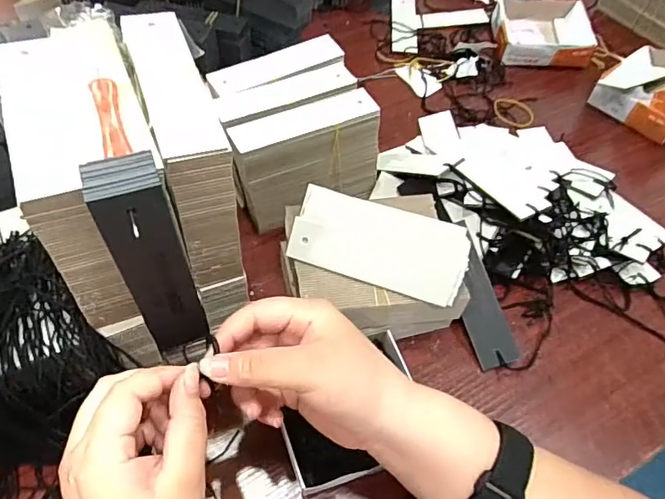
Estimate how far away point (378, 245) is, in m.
0.38
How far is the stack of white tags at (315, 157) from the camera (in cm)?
46.3
